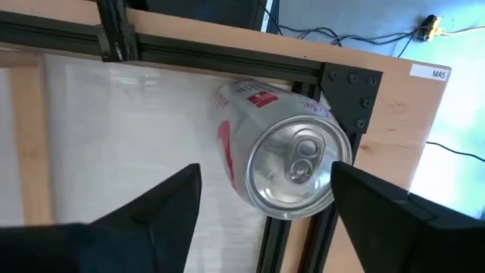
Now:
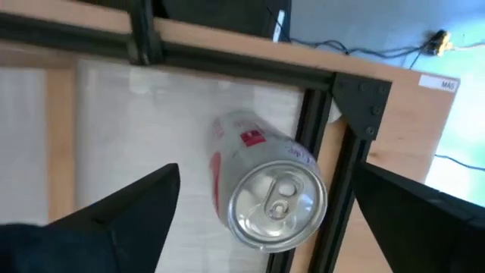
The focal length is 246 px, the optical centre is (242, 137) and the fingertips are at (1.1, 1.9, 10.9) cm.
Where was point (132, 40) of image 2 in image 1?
[103, 34]
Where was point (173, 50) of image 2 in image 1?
[149, 44]
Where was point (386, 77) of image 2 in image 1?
[376, 67]
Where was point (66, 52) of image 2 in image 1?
[28, 49]
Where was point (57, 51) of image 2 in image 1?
[17, 47]
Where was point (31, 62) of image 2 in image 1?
out of view
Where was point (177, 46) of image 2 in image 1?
[154, 39]
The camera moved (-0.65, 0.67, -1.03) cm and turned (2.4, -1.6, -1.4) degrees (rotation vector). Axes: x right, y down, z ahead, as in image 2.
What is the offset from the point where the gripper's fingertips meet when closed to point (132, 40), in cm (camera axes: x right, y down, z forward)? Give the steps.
Match in image 1: (103, 34)
Lens distortion: small
Corrected for the turn = (103, 34) rotated by (-2.4, 1.6, 1.4) degrees = (116, 44)
Parallax in x = 116 - 132 = -16 px
Pixels from centre = 116 - 242 = -126 px
Depth = (focal length * move right - pixels from centre * move ahead) / parallax = (246 * (-0.65) - (-126) * (-1.03)) / (-16) = (-159.9 - 129.78) / (-16) = -289.68 / (-16) = 18.1 cm
Right of the camera = (x - centre x) * depth / focal length = (132 - 242) * 18.1 / 246 = -8.1 cm
Down from the camera = (y - centre y) * depth / focal length = (40 - 137) * 18.1 / 246 = -7.1 cm
Offset = (right, down, depth) - fingertips = (-8.1, -7.1, 18.1) - (1.1, 1.9, 10.9) = (-9.2, -9.0, 7.2) cm
Would closing now pinch that exact spot? no
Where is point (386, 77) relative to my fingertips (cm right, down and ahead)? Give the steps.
Match in image 1: (376, 67)
Lens distortion: small
Corrected for the turn = (376, 67) rotated by (-2.4, 1.6, 1.4) degrees = (385, 80)
Parallax in y = 80 - 77 = 3 px, too small to triangulate
Depth by eye ~ 27.0 cm
Right of the camera = (x - centre x) * depth / focal length = (386 - 242) * 27.0 / 246 = 15.8 cm
Down from the camera = (y - centre y) * depth / focal length = (77 - 137) * 27.0 / 246 = -6.6 cm
Offset = (right, down, depth) - fingertips = (15.8, -6.6, 27.0) - (1.1, 1.9, 10.9) = (14.7, -8.5, 16.1) cm
Would closing now pinch that exact spot? no
